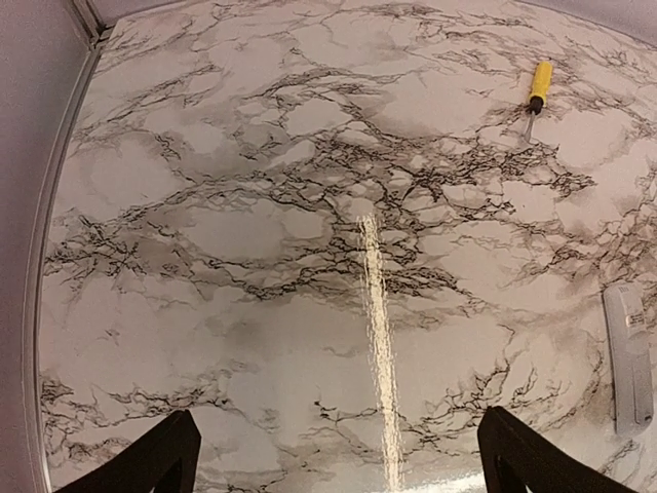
Question: Distance between pixel (x=332, y=219) and pixel (x=163, y=299) please
A) 25.5 centimetres
B) 14.4 centimetres
Answer: B

Question: Distance between pixel (x=46, y=152) and pixel (x=478, y=357) please
A) 48.1 centimetres
B) 72.0 centimetres
Answer: A

Question: Distance between pixel (x=157, y=411) and pixel (x=485, y=234) please
A) 19.4 centimetres
B) 43.3 centimetres
C) 29.0 centimetres
Answer: C

Question: What distance separates pixel (x=163, y=299) from the camera?
A) 68.0 centimetres
B) 24.2 centimetres
C) 40.5 centimetres
Answer: B

Question: Relative to the camera, is pixel (x=157, y=411) nearer than pixel (x=254, y=59)?
A) Yes
B) No
Answer: A

Question: Tell me how far into the scene pixel (x=332, y=219) sits, measured from the camera.
A) 26.3 centimetres
B) 53.7 centimetres
C) 109.6 centimetres
Answer: A

